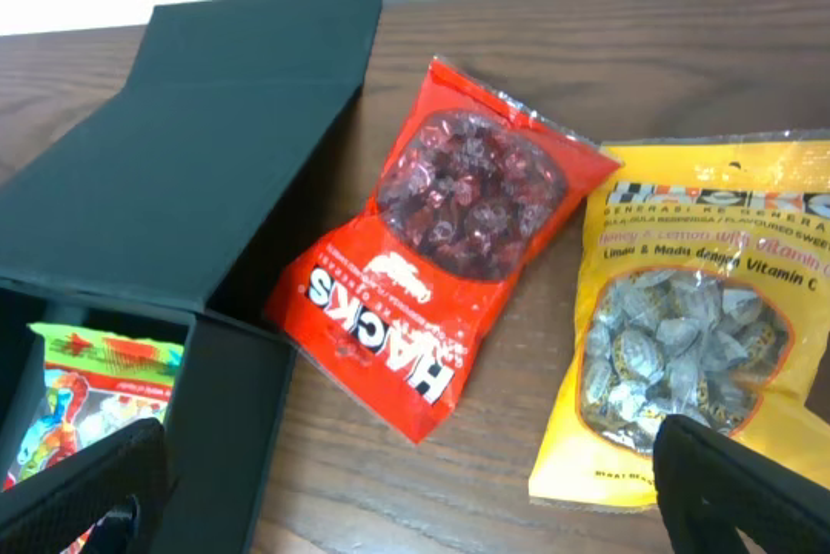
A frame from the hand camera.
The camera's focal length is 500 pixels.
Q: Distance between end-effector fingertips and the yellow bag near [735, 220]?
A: 178 millimetres
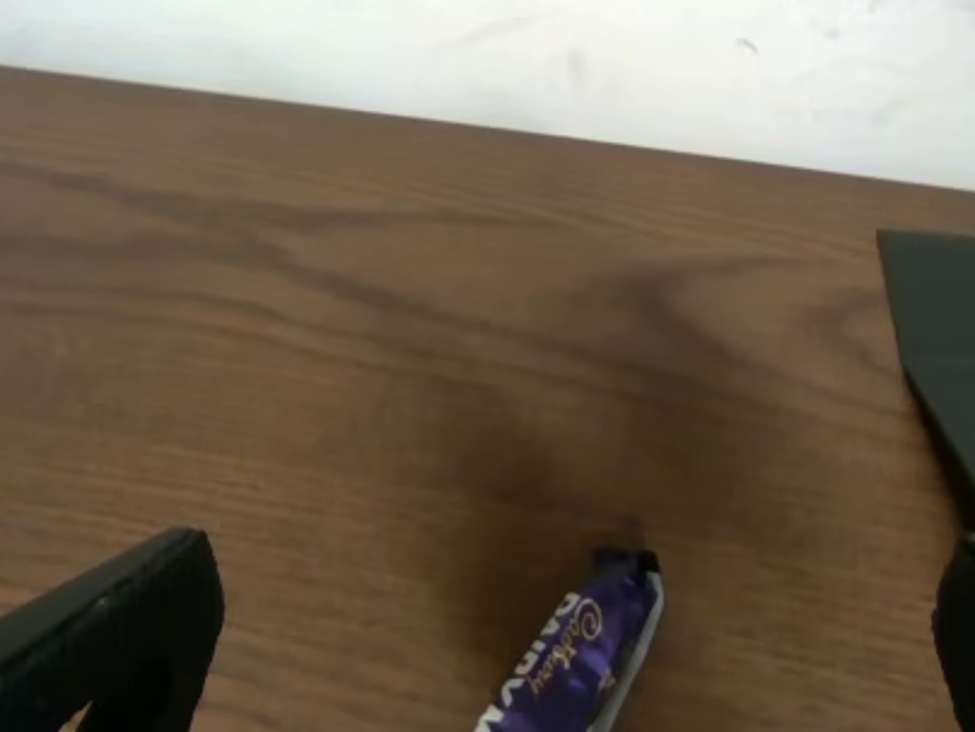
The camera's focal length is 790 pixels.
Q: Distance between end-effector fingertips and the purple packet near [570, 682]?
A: 170 millimetres
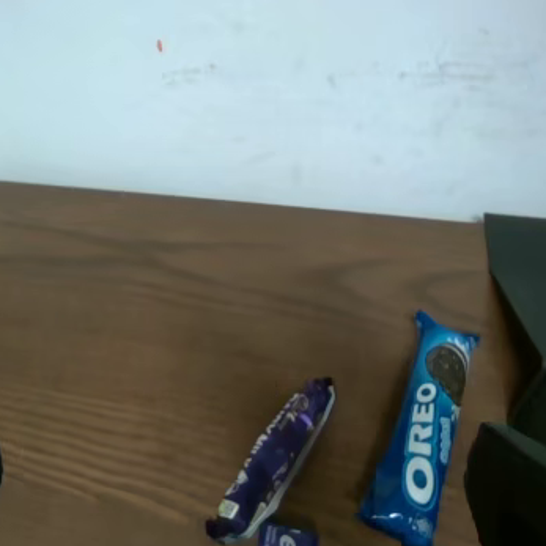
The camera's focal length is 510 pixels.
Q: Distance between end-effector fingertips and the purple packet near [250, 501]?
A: 286 millimetres
